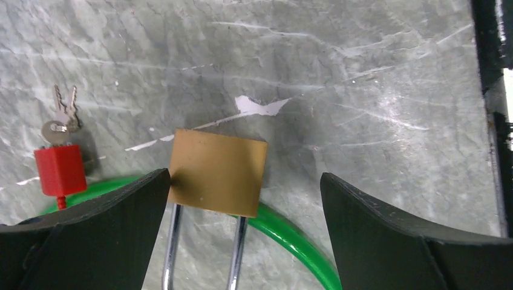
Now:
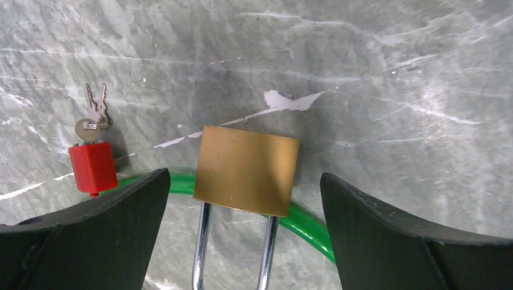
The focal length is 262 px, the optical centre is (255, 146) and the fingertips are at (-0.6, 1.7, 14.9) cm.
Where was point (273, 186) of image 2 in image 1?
[243, 188]
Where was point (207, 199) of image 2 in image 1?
[179, 200]
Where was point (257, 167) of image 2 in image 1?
[228, 169]
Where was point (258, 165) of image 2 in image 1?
[228, 167]
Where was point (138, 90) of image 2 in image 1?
[110, 93]
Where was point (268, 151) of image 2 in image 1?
[239, 153]
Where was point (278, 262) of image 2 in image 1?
[249, 263]
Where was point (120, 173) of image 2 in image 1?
[90, 177]
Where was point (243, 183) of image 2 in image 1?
[214, 184]
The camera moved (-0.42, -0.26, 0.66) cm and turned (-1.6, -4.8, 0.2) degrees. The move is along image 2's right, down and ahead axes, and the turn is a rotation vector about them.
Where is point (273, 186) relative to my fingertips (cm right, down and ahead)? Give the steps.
In image 1: (243, 188)
Lens distortion: small
Corrected for the turn = (243, 188) rotated by (1.6, 4.8, -0.2) degrees = (265, 181)
Parallax in x = 265 - 273 = -8 px, too small to triangulate
Estimated depth ≈ 14.4 cm
Right of the camera = (x - centre x) × depth / focal length = (273 - 255) × 14.4 / 262 = 1.0 cm
Down from the camera = (y - centre y) × depth / focal length = (186 - 146) × 14.4 / 262 = 2.2 cm
From the fingertips = (right, down, depth) - fingertips = (1.0, 2.2, 14.4) - (-0.6, 1.7, 14.9) = (1.6, 0.5, -0.5) cm
If I closed now, would that point be between the fingertips? yes
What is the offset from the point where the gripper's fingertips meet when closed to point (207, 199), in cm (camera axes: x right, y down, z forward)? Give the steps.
In image 1: (179, 200)
Lens distortion: small
Corrected for the turn = (179, 200) rotated by (1.6, 4.8, -0.2) degrees = (203, 192)
Parallax in y = 192 - 199 = -7 px, too small to triangulate
Estimated depth ≈ 15.1 cm
Right of the camera = (x - centre x) × depth / focal length = (207 - 255) × 15.1 / 262 = -2.8 cm
Down from the camera = (y - centre y) × depth / focal length = (199 - 146) × 15.1 / 262 = 3.1 cm
From the fingertips = (right, down, depth) - fingertips = (-2.8, 3.1, 15.1) - (-0.6, 1.7, 14.9) = (-2.2, 1.4, 0.2) cm
If I closed now, would that point be between the fingertips? maybe
